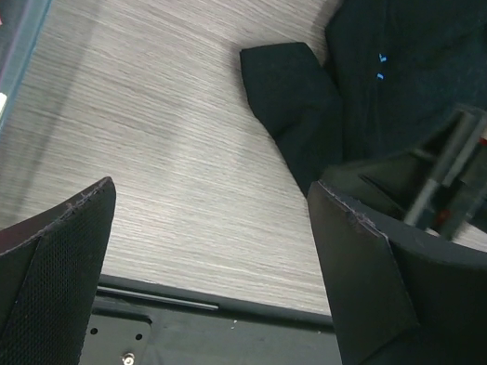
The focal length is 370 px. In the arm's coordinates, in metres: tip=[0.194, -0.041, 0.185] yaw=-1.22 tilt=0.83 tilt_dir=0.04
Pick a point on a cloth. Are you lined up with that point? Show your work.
Cloth: pixel (425, 21)
Where the gripper would land if lowered straight down: (150, 144)
Offset right in the picture ≈ 0.296 m
Offset up in the picture ≈ 0.126 m
Picture right, in the arm's axes = (cos(yaw), sin(yaw)) = (cos(-1.22), sin(-1.22)) = (0.344, -0.939)
Picture up, in the arm's axes = (-sin(yaw), cos(yaw)) = (0.939, 0.344)
Move = offset right * picture right + offset up * picture up = 0.296 * (0.344, -0.939) + 0.126 * (0.939, 0.344) = (0.220, -0.235) m
Goal = tip + move = (0.194, -0.041) + (0.220, -0.235) = (0.414, -0.276) m
Distance to move = sqrt(0.220^2 + (-0.235)^2) = 0.322 m
Lined up (within 0.02 m)? 0.322 >= 0.02, so no
